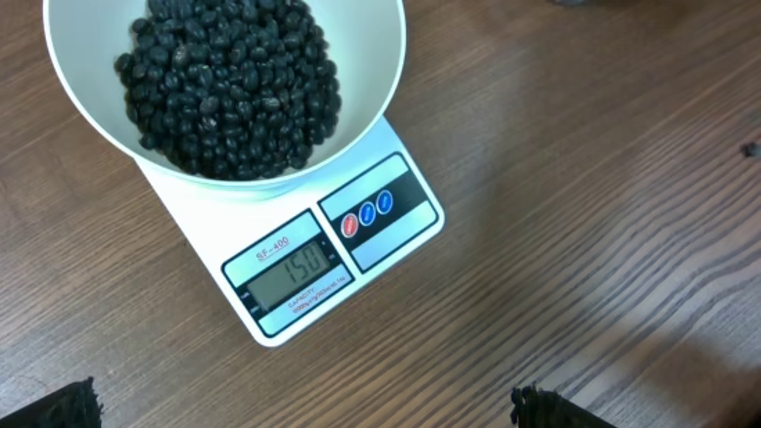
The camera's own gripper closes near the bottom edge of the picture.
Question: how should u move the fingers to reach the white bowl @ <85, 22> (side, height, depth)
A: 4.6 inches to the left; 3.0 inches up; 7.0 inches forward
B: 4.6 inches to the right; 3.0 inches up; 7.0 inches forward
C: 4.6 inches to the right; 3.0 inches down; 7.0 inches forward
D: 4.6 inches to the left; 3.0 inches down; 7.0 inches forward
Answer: A

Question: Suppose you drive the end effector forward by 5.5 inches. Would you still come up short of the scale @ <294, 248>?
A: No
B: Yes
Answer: B

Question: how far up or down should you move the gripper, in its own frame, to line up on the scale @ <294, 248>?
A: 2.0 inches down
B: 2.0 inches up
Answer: A

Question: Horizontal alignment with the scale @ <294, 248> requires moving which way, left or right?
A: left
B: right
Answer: A

